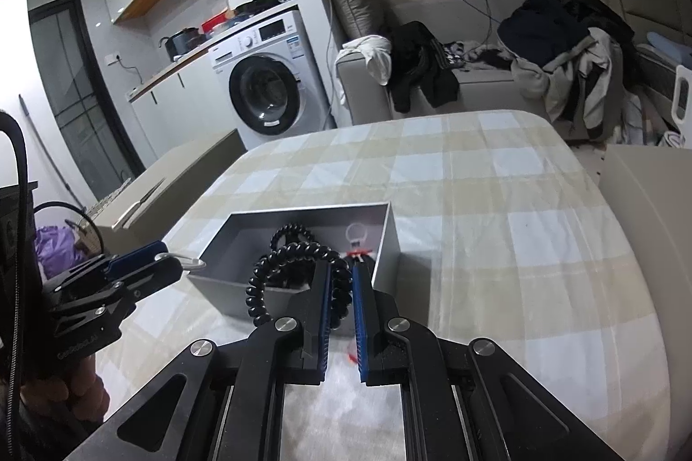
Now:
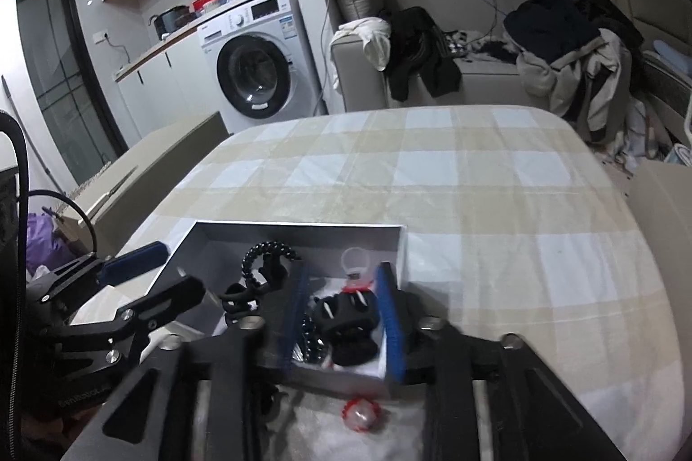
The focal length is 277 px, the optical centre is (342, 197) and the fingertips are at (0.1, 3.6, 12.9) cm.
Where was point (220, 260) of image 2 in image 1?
[250, 246]
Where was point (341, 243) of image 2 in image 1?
[345, 221]
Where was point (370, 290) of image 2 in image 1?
[368, 255]
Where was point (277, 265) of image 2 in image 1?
[296, 240]
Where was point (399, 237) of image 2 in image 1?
[387, 211]
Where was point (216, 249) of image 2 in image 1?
[247, 237]
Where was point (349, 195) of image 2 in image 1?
[354, 192]
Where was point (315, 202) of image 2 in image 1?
[326, 199]
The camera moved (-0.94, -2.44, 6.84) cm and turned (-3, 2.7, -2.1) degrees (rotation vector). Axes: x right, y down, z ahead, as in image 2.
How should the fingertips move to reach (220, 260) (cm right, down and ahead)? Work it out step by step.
In image 1: (250, 246)
Lens distortion: too large to triangulate
Estimated depth ≈ 24.5 cm
Right of the camera ≈ -11.9 cm
Down from the camera ≈ 6.1 cm
Offset = (right, down, depth) − fingertips = (-11.9, 6.1, 24.5) − (0.1, 3.6, 12.9) = (-12.0, 2.5, 11.6) cm
If I closed now, would that point be between the fingertips? no
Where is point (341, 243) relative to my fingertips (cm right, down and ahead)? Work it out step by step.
In image 1: (345, 221)
Lens distortion: small
Corrected for the turn = (345, 221) rotated by (3, -2.7, 2.1) degrees = (331, 206)
Parallax in y = 206 − 243 = -37 px
Pixels from centre = 206 − 197 = 9 px
Depth = (focal length × move down − pixels from centre × move ahead) ÷ parallax = (277 × (-2.44) − 9 × 6.84) ÷ (-37) = (-675.88 − 61.56) ÷ (-37) = -737.44 ÷ (-37) = 19.9 cm
Right of the camera = (x − centre x) × depth ÷ focal length = (341 − 342) × 19.9 ÷ 277 = -0.1 cm
Down from the camera = (y − centre y) × depth ÷ focal length = (243 − 197) × 19.9 ÷ 277 = 3.3 cm
Offset = (right, down, depth) − fingertips = (-0.1, 3.3, 19.9) − (0.1, 3.6, 12.9) = (-0.2, -0.3, 7.0) cm
If I closed now, would that point be between the fingertips? no
